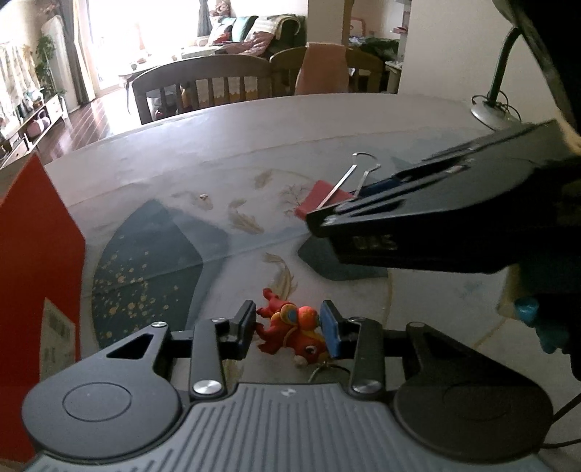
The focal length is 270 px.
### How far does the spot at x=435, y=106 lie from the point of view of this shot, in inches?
~19.3 inches.

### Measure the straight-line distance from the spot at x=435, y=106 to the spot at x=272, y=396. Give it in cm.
~64.6 centimeters.

